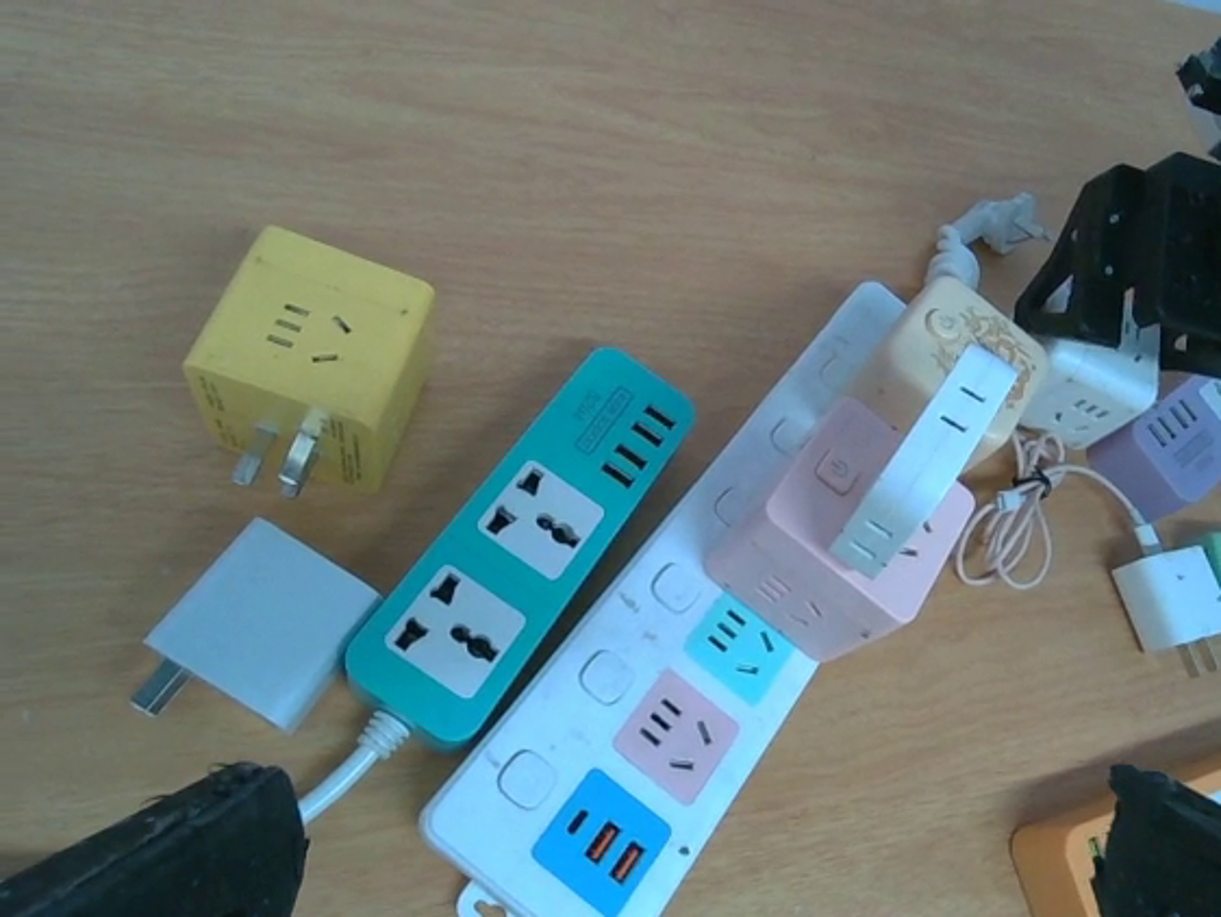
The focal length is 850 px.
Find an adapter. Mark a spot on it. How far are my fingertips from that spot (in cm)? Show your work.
Where the fingertips would meet: at (694, 816), depth ≈ 9.5 cm
Adapter: at (307, 363), depth ≈ 26.3 cm
Ahead = object depth − fingertip depth = 26.3 − 9.5 = 16.8 cm
Right of the fingertips ≈ -11.9 cm
Down from the fingertips ≈ -8.1 cm
Straight-line distance = √(ahead² + right² + down²) = √(16.8² + (-11.9)² + (-8.1)²) = 22.1 cm
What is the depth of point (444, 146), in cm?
38.2
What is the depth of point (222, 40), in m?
0.366
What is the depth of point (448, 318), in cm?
35.1
